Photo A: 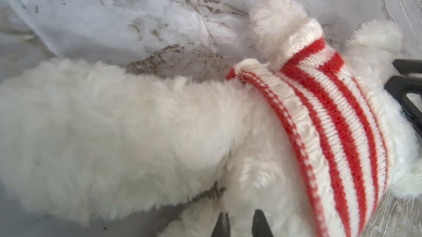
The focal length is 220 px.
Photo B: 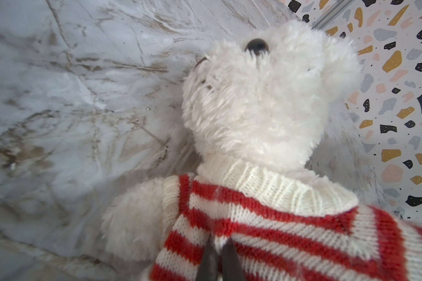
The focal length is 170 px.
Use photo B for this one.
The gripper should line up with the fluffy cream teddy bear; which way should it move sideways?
Right.
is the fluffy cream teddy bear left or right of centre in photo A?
Left.
